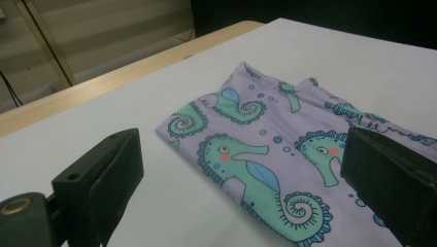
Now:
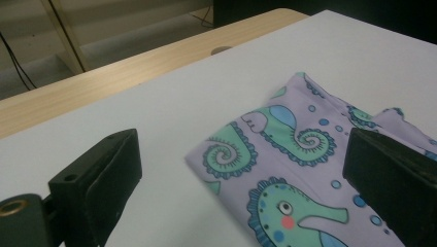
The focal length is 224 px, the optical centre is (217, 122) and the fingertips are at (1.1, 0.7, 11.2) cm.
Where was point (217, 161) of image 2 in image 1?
[178, 127]
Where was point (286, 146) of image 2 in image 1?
[230, 114]
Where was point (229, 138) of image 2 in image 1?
[187, 112]
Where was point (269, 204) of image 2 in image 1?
[212, 148]
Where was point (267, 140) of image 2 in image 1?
[217, 112]
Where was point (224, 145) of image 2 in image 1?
[183, 117]
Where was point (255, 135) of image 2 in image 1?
[207, 109]
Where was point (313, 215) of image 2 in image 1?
[243, 152]
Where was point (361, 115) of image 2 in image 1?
[287, 87]
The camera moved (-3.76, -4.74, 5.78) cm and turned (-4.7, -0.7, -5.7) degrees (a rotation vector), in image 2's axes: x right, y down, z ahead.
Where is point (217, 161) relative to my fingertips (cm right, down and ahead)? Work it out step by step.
Same point in image 1: (178, 127)
Lens distortion: small
Without the rotation = (178, 127) rotated by (4.7, 0.7, 5.7) degrees = (181, 105)
Parallax in y = 105 - 161 = -56 px
Pixels from centre = 105 - 122 = -17 px
Depth = (focal length * move down - pixels from centre * move ahead) / parallax = (224 * (-4.74) - (-17) * 5.78) / (-56) = (-1061.76 - (-98.26)) / (-56) = -963.5 / (-56) = 17.2 cm
Right of the camera = (x - centre x) * depth / focal length = (217 - 217) * 17.2 / 224 = 0.0 cm
Down from the camera = (y - centre y) * depth / focal length = (161 - 122) * 17.2 / 224 = 3.0 cm
From the fingertips = (right, down, depth) - fingertips = (0.0, 3.0, 17.2) - (1.1, 0.7, 11.2) = (-1.1, 2.3, 6.0) cm
Between the fingers? no
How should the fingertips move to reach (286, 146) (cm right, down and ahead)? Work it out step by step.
Same point in image 1: (230, 114)
Lens distortion: small
Without the rotation = (230, 114) rotated by (4.7, 0.7, 5.7) degrees = (234, 97)
Parallax in x = 234 - 286 = -52 px
Pixels from centre = 234 - 217 = 17 px
Depth = (focal length * move right - pixels from centre * move ahead) / parallax = (224 * (-3.76) - 17 * 5.78) / (-52) = (-842.24 - 98.26) / (-52) = -940.5 / (-52) = 18.1 cm
Right of the camera = (x - centre x) * depth / focal length = (286 - 217) * 18.1 / 224 = 5.6 cm
Down from the camera = (y - centre y) * depth / focal length = (146 - 122) * 18.1 / 224 = 1.9 cm
From the fingertips = (right, down, depth) - fingertips = (5.6, 1.9, 18.1) - (1.1, 0.7, 11.2) = (4.5, 1.2, 6.9) cm
Between the fingers? no
